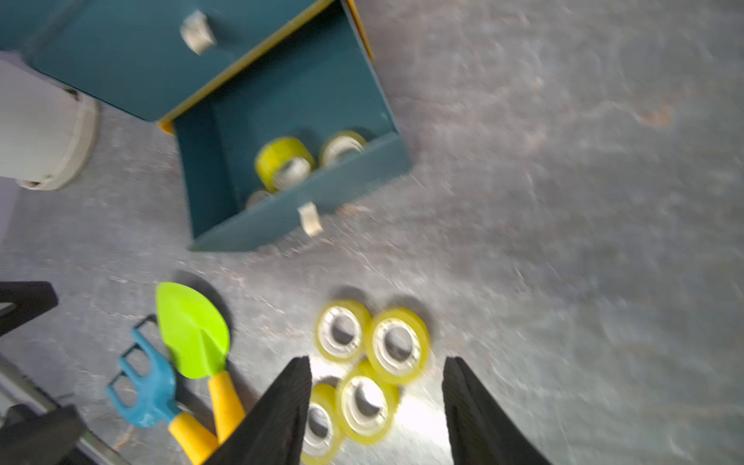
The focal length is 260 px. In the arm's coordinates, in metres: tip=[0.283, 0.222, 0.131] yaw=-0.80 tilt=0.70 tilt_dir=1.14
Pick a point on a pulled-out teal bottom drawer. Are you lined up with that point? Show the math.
Pulled-out teal bottom drawer: pixel (308, 92)
Where the gripper would land if it went straight down: (415, 326)
Error right in the image ≈ -0.105 m
Error up in the image ≈ 0.206 m
Image right, in the arm's axes = (cos(yaw), sin(yaw)) = (cos(-0.80), sin(-0.80)) = (0.697, -0.717)
Image up, in the arm's axes = (-sin(yaw), cos(yaw)) = (0.717, 0.697)
Move = error right × image right + error up × image up = -0.105 × (0.697, -0.717) + 0.206 × (0.717, 0.697) = (0.075, 0.219) m
Goal = tip + move = (0.283, 0.222) + (0.075, 0.219) = (0.358, 0.441) m
Length of the move = √(0.075² + 0.219²) = 0.231 m
Lined up (within 0.02 m)? 0.231 ≥ 0.02, so no
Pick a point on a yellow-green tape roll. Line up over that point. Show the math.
Yellow-green tape roll: pixel (285, 162)
Where the gripper would land if it went straight down: (415, 326)
Error right in the image ≈ -0.099 m
Error up in the image ≈ 0.120 m
Image right, in the arm's axes = (cos(yaw), sin(yaw)) = (cos(-0.80), sin(-0.80)) = (0.697, -0.717)
Image up, in the arm's axes = (-sin(yaw), cos(yaw)) = (0.717, 0.697)
Move = error right × image right + error up × image up = -0.099 × (0.697, -0.717) + 0.120 × (0.717, 0.697) = (0.017, 0.155) m
Goal = tip + move = (0.283, 0.222) + (0.017, 0.155) = (0.300, 0.377) m
Length of the move = √(0.017² + 0.155²) = 0.156 m
Lined up before the move (within 0.02 m)? 0.156 ≥ 0.02, so no
